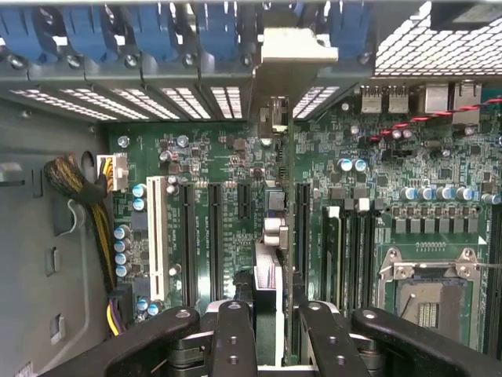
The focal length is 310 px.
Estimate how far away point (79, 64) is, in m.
0.107
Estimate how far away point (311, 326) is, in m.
0.094
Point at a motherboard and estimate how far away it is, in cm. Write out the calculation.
Pixel: (394, 206)
Edges: (113, 203), (492, 227)
Span in the image = √((492 - 113)² + (227 - 203)²) = 380 px
Physical span ≈ 27.5 cm
Distance = focal length · physical span / span in the image = 310 · 27.5 / 380 = 22.4 cm
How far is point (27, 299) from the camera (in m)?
0.146
